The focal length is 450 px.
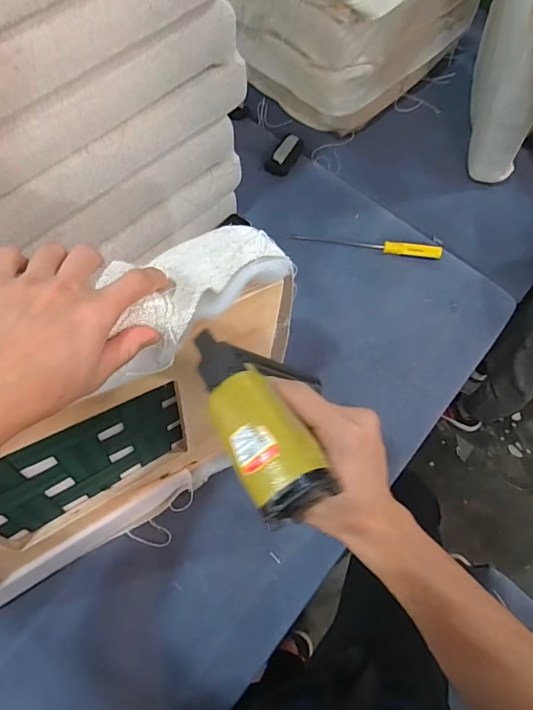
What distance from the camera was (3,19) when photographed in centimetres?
37.1

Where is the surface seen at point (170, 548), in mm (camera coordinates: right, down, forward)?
(-147, 298, 686)

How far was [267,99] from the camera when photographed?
107.3 centimetres

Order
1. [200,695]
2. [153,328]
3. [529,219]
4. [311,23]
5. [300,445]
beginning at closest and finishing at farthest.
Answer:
[300,445] → [153,328] → [200,695] → [311,23] → [529,219]

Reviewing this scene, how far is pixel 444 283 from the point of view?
0.898 metres

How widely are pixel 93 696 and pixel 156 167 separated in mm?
761

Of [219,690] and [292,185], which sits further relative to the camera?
[292,185]

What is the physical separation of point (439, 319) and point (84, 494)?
0.683 metres

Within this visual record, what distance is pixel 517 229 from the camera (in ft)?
3.119

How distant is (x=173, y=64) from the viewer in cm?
56.9

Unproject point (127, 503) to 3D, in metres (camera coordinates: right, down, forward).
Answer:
(-0.197, 0.211, 0.634)

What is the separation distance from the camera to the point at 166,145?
25.10 inches

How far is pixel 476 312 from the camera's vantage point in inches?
34.20

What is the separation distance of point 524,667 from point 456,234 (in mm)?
840

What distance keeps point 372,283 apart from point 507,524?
1.119 metres

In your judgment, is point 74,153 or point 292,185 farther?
point 292,185

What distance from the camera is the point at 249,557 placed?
68.5cm

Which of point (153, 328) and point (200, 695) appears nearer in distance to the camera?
point (153, 328)

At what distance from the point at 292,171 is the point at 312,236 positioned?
18.5 cm

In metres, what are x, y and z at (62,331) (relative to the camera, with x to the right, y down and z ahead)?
(-0.127, -0.015, 0.278)

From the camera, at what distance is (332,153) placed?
3.375 feet

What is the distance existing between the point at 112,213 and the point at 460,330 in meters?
0.648

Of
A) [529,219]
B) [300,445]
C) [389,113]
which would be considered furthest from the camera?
[389,113]
